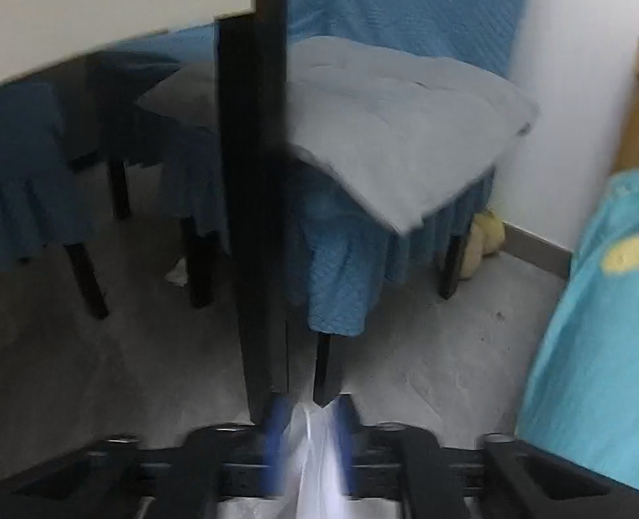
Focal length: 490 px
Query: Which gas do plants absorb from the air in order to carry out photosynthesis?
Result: Plants absorb carbon dioxide for photosynthesis.
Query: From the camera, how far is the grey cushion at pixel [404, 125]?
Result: 19.7 inches
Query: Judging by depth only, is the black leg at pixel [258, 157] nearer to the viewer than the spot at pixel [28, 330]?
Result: yes
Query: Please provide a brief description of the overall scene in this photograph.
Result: The photograph shows an indoor space with a grey floor, where a seat with dark legs is draped in a blue cover and topped with a grey cloth or cushion. A dark upright post and a dark, glossy panel that appears reflective occupy the left side, while turquoise fabric is visible on the right. The black jaws of a gripper extend into view at the bottom, with whitish material between them.
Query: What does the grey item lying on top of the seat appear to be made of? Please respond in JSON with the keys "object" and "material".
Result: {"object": "grey item on the seat", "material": "fabric"}
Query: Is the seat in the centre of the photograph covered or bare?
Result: Covered with fabric
